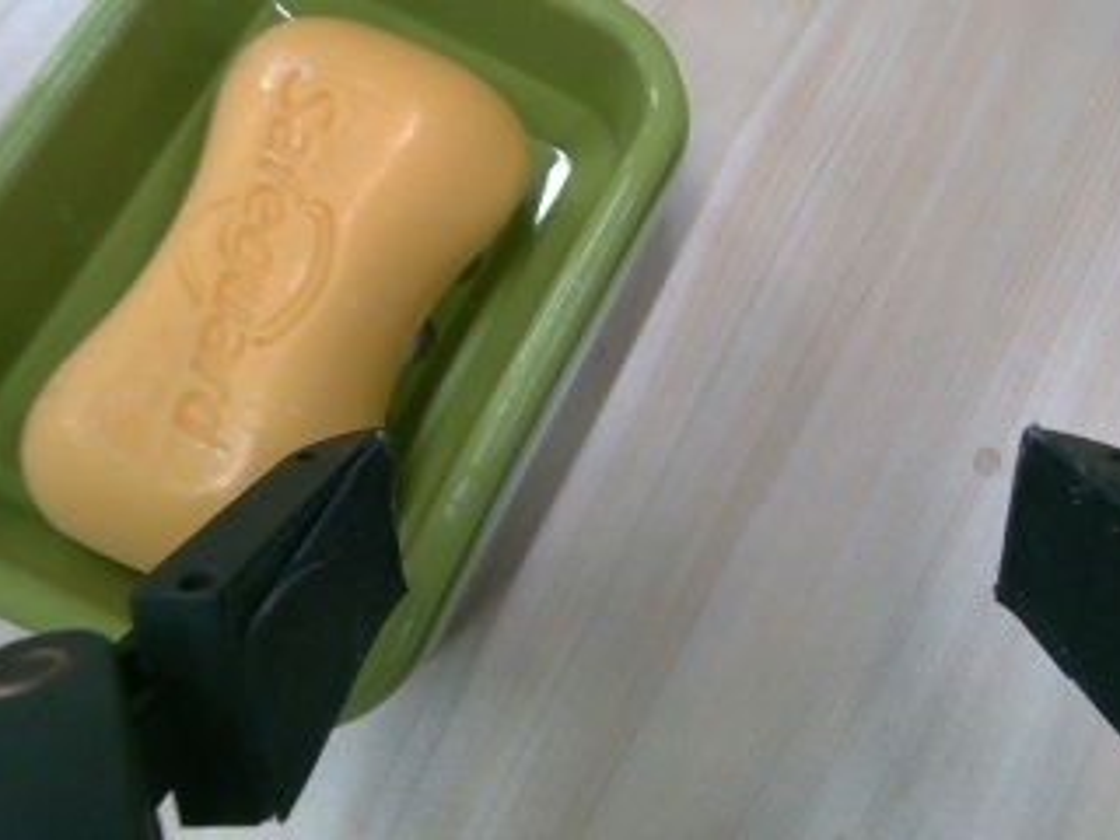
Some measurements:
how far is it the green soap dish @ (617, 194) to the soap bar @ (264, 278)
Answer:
Around 5.4 centimetres
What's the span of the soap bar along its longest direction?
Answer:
Around 8.9 centimetres
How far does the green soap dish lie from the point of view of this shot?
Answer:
Around 12.2 centimetres
